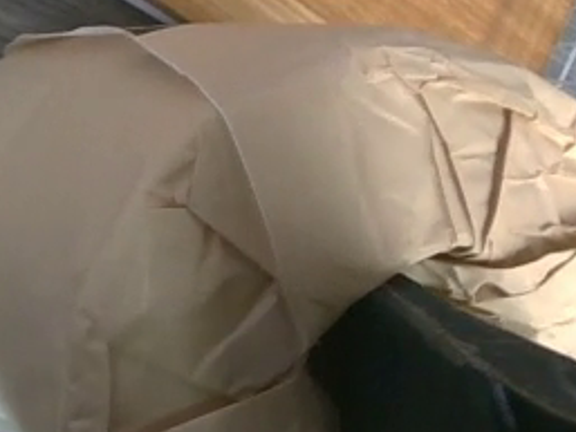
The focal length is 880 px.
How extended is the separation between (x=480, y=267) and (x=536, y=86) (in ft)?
0.101

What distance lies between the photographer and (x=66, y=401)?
11.1 cm

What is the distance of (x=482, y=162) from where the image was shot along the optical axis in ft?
0.426

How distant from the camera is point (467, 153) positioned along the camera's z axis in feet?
0.422

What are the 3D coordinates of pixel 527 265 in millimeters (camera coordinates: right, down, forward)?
(33, 7, 132)

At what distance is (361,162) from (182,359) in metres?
0.035

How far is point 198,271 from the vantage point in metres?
0.111

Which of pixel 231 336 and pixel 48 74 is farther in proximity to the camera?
pixel 48 74

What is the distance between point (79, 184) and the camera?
121 millimetres

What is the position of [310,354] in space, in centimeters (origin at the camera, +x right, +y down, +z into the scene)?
(0.3, 1.9, 12.3)

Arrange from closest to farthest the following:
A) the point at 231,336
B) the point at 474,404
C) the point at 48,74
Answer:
the point at 474,404
the point at 231,336
the point at 48,74

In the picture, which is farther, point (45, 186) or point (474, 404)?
point (45, 186)

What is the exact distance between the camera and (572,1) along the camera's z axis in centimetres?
28.9

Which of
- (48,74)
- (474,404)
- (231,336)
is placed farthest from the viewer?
(48,74)

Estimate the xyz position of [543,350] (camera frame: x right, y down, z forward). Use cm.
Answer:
(2.7, 1.5, 10.4)

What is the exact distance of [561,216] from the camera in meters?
0.137

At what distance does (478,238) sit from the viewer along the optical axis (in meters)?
0.128

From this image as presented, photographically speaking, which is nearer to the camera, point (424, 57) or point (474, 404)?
point (474, 404)

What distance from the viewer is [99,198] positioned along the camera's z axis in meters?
0.116

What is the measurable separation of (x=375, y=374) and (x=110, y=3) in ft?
0.430

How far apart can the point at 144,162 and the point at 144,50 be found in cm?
2.5

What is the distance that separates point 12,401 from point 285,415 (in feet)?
0.133

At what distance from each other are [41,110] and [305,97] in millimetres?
51
